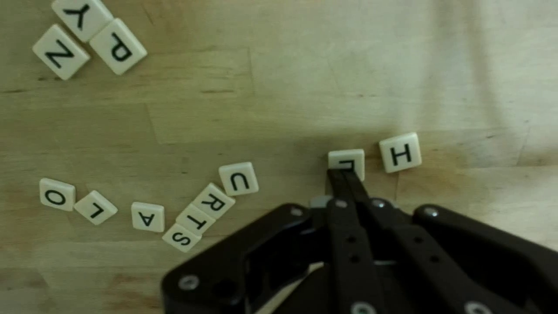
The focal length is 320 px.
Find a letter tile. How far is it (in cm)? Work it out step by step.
Location: (347, 158)
Edges: (328, 165), (365, 165)
Span in pixels = 365 - 328 = 37 px
Physical span: about 1.9 cm
Distance from the camera = focal length * physical span / span in pixels = 320 * 1.9 / 37 = 16.4 cm
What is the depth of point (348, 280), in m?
0.078
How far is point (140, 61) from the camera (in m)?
0.151
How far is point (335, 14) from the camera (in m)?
0.137
